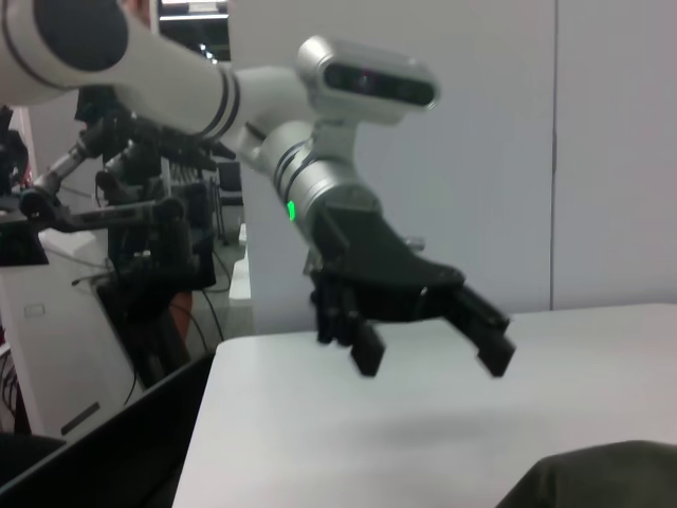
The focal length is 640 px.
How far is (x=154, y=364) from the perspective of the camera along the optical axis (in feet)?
5.86

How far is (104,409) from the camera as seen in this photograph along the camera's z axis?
67.93 inches

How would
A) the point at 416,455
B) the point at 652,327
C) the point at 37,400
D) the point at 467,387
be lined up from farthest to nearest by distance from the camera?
the point at 37,400 > the point at 652,327 > the point at 467,387 > the point at 416,455

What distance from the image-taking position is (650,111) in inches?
32.21

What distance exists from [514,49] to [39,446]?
97.2 cm

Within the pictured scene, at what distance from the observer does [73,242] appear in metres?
1.70

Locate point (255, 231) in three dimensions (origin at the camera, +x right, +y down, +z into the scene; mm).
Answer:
(-116, -32, 830)

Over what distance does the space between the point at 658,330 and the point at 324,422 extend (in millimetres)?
431

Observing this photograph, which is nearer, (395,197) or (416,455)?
(416,455)

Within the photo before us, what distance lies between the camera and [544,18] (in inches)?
30.70

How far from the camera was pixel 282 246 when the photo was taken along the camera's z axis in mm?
835

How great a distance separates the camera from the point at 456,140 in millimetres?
811

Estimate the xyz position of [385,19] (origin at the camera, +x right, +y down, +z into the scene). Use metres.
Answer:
(0.049, -0.282, 0.768)

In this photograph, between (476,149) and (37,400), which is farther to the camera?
(37,400)

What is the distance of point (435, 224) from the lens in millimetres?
838

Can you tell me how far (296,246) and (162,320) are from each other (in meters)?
1.06

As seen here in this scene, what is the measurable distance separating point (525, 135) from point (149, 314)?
1240 millimetres
